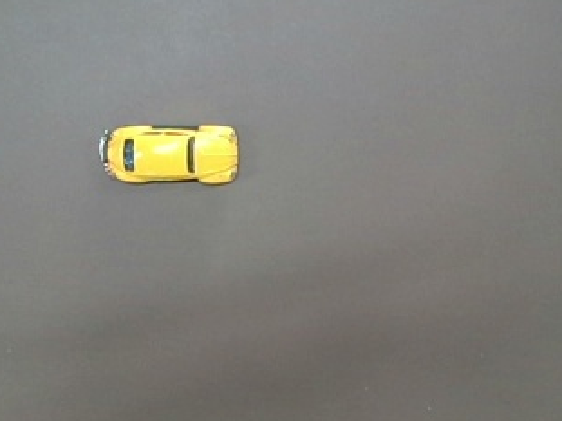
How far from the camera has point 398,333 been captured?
0.623 m

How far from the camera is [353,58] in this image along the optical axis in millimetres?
585

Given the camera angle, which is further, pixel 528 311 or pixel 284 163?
pixel 528 311

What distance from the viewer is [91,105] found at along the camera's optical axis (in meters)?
0.570

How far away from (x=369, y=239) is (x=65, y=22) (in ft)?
1.021

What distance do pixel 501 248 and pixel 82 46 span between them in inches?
15.57

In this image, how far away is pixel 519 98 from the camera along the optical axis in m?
0.604

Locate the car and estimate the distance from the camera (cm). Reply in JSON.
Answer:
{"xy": [168, 154], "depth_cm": 55.7}

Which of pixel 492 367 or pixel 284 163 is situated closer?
pixel 284 163

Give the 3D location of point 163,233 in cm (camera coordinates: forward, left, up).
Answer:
(59.1, 10.0, -2.0)

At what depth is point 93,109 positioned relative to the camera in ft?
1.872

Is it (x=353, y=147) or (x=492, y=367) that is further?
(x=492, y=367)

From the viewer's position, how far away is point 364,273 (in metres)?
0.612

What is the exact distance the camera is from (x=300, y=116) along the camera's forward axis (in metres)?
0.589

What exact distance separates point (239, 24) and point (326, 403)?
33.7 cm

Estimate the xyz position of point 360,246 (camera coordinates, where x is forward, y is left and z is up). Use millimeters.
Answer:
(609, -67, -31)

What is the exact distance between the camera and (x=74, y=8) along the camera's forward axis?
55.7cm

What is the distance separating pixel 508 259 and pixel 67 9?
0.429 meters
